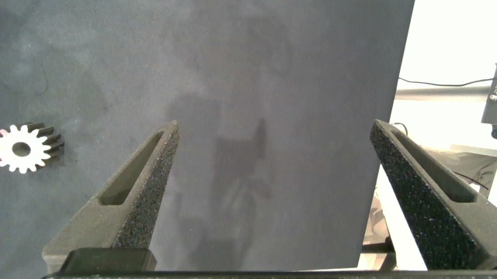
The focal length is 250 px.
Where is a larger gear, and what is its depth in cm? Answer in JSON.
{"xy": [29, 143], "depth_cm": 25.4}
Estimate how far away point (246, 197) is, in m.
0.357
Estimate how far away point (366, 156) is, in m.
0.393
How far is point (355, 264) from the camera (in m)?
0.425
